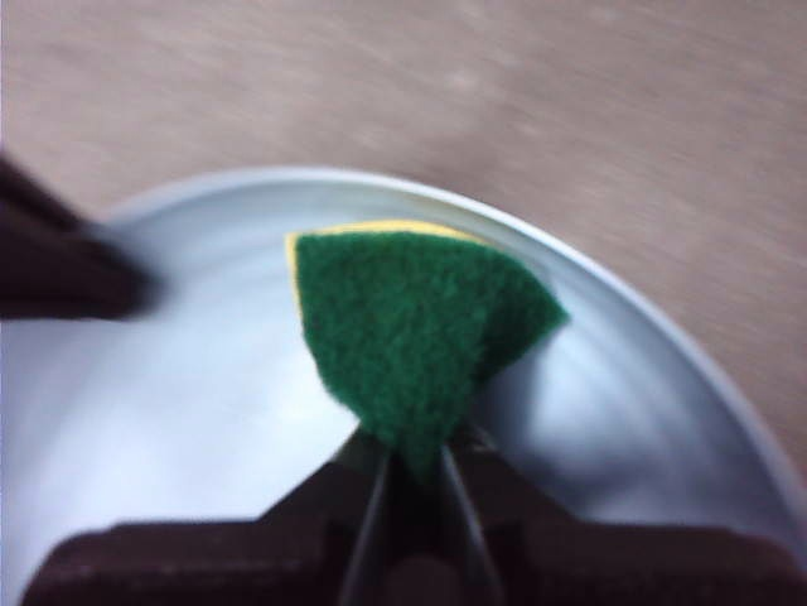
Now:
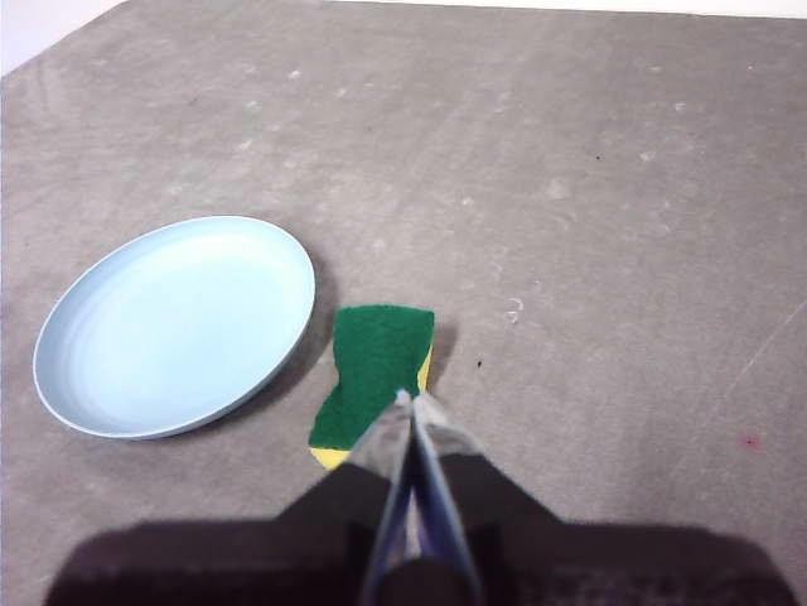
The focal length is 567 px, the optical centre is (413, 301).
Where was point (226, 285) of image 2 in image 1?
hidden
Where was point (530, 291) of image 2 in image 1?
out of view
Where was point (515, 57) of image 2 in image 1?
out of view
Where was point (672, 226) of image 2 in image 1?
out of view
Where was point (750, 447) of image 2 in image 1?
out of view
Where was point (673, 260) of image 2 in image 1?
out of view
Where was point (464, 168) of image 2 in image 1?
out of view
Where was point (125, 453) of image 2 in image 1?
hidden
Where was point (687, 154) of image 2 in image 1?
out of view
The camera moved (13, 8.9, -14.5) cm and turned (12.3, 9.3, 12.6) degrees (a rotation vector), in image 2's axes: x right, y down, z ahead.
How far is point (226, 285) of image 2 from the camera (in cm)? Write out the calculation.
In image 1: hidden, so can't triangulate
Depth by eye: about 44.5 cm
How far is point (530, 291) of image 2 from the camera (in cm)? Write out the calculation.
In image 1: out of view, so can't triangulate
Depth by eye: about 40.9 cm
